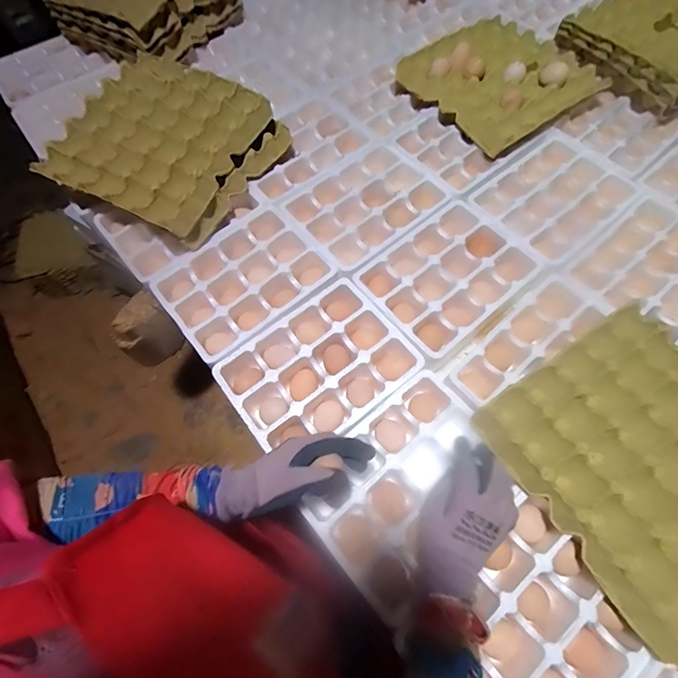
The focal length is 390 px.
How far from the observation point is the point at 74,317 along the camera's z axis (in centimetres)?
151.7

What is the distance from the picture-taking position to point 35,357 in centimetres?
139.3

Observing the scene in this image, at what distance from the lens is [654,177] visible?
649mm

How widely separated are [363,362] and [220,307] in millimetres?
224

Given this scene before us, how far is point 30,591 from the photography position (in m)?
0.182

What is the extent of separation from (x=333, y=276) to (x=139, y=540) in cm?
42.6

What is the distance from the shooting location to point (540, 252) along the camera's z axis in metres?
0.596

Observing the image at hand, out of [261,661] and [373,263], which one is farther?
[373,263]

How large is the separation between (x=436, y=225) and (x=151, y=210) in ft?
1.442

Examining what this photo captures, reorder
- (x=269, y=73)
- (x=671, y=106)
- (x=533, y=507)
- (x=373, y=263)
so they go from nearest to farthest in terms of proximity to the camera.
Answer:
(x=533, y=507), (x=373, y=263), (x=671, y=106), (x=269, y=73)

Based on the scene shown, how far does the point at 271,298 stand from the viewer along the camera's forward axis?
60.5 cm

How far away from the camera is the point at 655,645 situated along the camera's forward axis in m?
0.377

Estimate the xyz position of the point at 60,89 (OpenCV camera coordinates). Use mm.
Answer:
(-554, -496, 770)

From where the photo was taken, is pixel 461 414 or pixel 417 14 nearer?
pixel 461 414

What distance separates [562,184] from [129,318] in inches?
33.93

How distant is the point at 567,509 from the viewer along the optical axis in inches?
17.19

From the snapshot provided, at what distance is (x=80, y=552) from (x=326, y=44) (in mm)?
1035

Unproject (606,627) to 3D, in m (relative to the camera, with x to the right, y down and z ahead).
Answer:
(0.297, 0.320, 0.429)

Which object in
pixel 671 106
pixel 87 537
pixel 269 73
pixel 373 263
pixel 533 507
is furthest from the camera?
pixel 269 73

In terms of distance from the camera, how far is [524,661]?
432 millimetres

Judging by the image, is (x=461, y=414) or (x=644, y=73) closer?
(x=461, y=414)

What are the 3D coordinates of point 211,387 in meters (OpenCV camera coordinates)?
(-0.456, 0.174, 1.380)

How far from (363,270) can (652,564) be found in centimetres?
48.0
